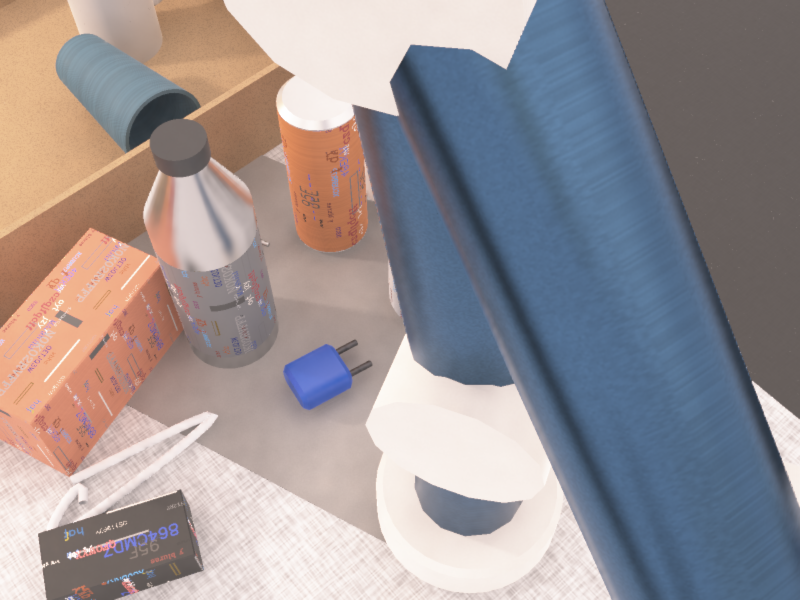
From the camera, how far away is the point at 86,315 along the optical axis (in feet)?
1.878

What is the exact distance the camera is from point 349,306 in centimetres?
66.5

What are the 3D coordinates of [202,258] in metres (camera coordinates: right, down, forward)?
(-0.111, -0.023, 0.535)

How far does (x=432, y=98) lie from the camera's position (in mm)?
239

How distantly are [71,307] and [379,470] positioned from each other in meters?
0.211

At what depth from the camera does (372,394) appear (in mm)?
627

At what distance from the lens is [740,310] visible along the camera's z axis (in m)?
1.594

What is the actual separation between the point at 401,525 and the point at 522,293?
31.9 cm

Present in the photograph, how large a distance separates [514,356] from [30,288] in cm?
48.4

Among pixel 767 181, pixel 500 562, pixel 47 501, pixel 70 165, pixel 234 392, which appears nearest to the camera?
pixel 500 562

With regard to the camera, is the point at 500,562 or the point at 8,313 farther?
the point at 8,313

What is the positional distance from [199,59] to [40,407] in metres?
0.375

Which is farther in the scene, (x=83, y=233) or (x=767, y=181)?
(x=767, y=181)

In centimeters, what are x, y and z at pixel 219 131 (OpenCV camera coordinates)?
(-13.2, -12.3, 69.2)

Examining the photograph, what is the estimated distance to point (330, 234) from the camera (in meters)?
0.668

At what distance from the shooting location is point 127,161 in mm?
645

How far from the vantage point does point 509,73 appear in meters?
0.231
